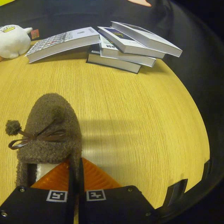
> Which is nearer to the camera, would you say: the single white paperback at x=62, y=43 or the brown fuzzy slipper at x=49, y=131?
brown fuzzy slipper
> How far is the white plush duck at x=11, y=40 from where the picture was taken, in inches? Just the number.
8.5
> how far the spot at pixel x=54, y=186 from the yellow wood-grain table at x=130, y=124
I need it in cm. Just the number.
18.8
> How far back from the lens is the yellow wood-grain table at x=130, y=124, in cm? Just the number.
23.4
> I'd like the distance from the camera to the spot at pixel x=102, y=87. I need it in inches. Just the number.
10.7
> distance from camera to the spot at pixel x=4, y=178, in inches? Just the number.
4.4
